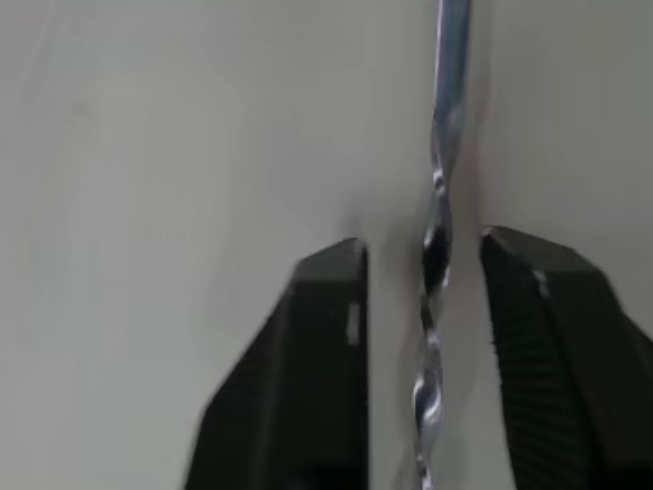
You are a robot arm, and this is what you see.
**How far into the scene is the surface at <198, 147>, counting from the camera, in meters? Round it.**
Somewhere near 0.11 m.

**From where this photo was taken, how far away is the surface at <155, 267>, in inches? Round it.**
Looks like 4 in.

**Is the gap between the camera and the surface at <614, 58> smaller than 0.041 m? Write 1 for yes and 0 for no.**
0

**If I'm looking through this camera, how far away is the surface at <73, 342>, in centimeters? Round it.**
Depth: 12 cm.

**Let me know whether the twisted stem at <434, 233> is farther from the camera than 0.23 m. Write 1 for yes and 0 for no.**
0

